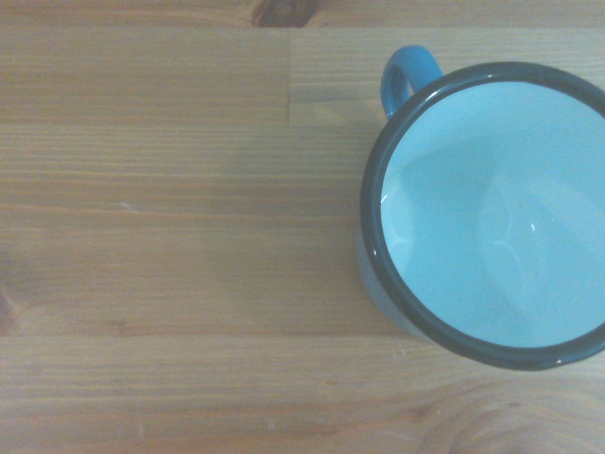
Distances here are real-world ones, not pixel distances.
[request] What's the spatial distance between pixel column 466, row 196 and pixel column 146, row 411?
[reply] 6.2 inches.
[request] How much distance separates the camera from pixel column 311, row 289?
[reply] 9.5 inches.
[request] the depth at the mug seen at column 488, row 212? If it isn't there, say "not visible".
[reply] 9.4 inches.
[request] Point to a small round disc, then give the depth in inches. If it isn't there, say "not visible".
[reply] not visible
